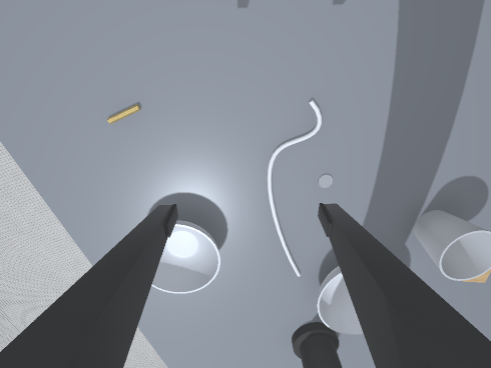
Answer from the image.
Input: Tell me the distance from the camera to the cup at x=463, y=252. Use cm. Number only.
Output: 40.9
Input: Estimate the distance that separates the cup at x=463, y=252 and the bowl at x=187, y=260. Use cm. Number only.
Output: 42.9
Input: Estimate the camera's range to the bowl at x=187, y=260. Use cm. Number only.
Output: 44.4
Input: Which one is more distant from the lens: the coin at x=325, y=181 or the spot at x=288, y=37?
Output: coin at x=325, y=181
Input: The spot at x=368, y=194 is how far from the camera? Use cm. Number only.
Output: 41.3
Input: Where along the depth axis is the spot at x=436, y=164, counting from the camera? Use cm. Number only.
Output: 39.7
